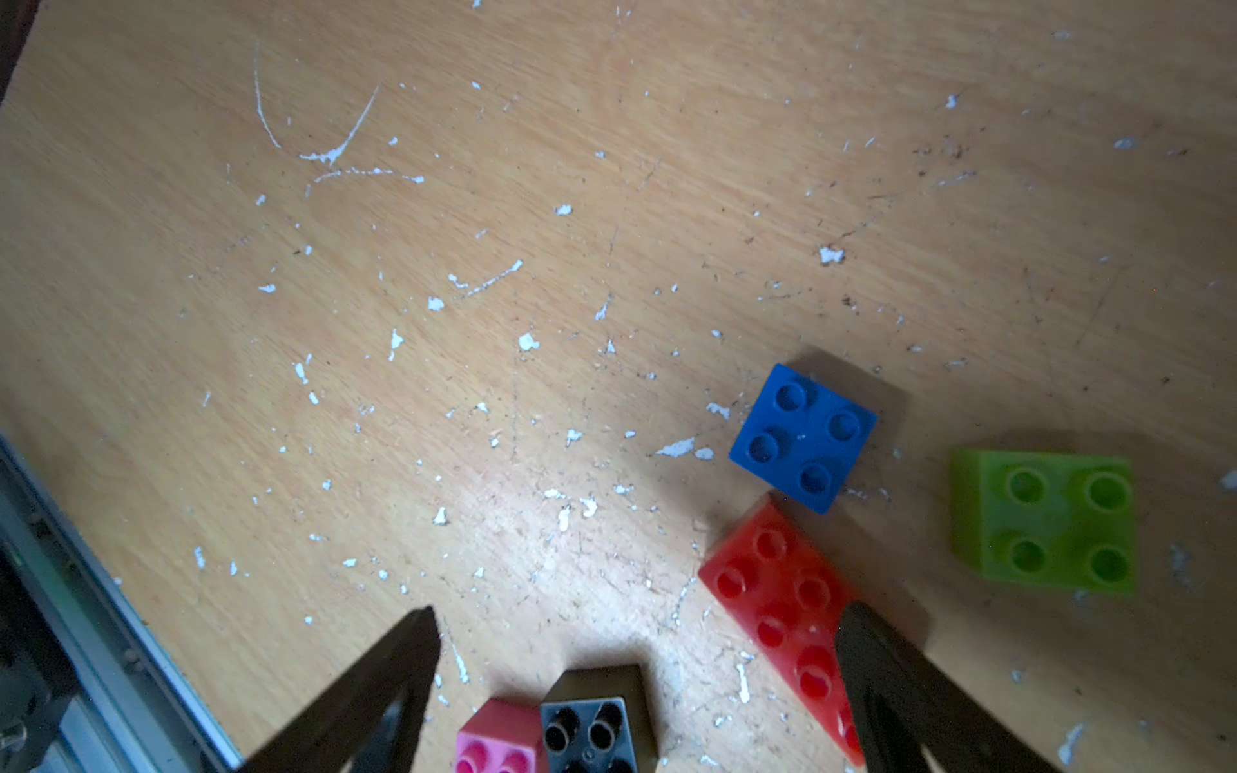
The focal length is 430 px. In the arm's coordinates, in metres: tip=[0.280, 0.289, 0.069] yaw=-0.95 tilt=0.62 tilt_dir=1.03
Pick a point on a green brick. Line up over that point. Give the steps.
Green brick: at (1041, 508)
Where the gripper would land: (675, 553)
Offset right in the image ≈ 0.099 m
Offset up in the image ≈ 0.023 m
Image right, in the arm's axes = (cos(yaw), sin(yaw)) = (cos(-0.95), sin(-0.95)) = (0.582, -0.813)
Image up, in the arm's axes = (-sin(yaw), cos(yaw)) = (0.813, 0.582)
Move = offset right · image right + offset up · image up = 0.099 · (0.582, -0.813) + 0.023 · (0.813, 0.582) = (0.076, -0.067) m
Target = tip + move = (0.280, 0.289) + (0.076, -0.067) = (0.356, 0.222) m
Distance to move = √(0.076² + (-0.067)²) = 0.101 m
Lined up to begin with (within 0.02 m)? 0.101 ≥ 0.02, so no
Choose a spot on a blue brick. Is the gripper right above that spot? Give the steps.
Blue brick: at (805, 433)
Where the gripper would land: (675, 553)
Offset right in the image ≈ 0.043 m
Offset up in the image ≈ 0.041 m
Image right, in the arm's axes = (cos(yaw), sin(yaw)) = (cos(-0.95), sin(-0.95)) = (0.582, -0.813)
Image up, in the arm's axes = (-sin(yaw), cos(yaw)) = (0.813, 0.582)
Move = offset right · image right + offset up · image up = 0.043 · (0.582, -0.813) + 0.041 · (0.813, 0.582) = (0.058, -0.011) m
Target = tip + move = (0.280, 0.289) + (0.058, -0.011) = (0.338, 0.278) m
Distance to move = √(0.058² + (-0.011)²) = 0.059 m
Lined up (within 0.02 m)? 0.059 ≥ 0.02, so no
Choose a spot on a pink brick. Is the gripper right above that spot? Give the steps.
Pink brick: at (500, 736)
Where the gripper would land: (675, 553)
Offset right in the image ≈ -0.059 m
Offset up in the image ≈ -0.059 m
Image right, in the arm's axes = (cos(yaw), sin(yaw)) = (cos(-0.95), sin(-0.95)) = (0.582, -0.813)
Image up, in the arm's axes = (-sin(yaw), cos(yaw)) = (0.813, 0.582)
Move = offset right · image right + offset up · image up = -0.059 · (0.582, -0.813) + (-0.059) · (0.813, 0.582) = (-0.082, 0.014) m
Target = tip + move = (0.280, 0.289) + (-0.082, 0.014) = (0.198, 0.303) m
Distance to move = √((-0.082)² + 0.014²) = 0.083 m
Lined up (within 0.02 m)? 0.083 ≥ 0.02, so no
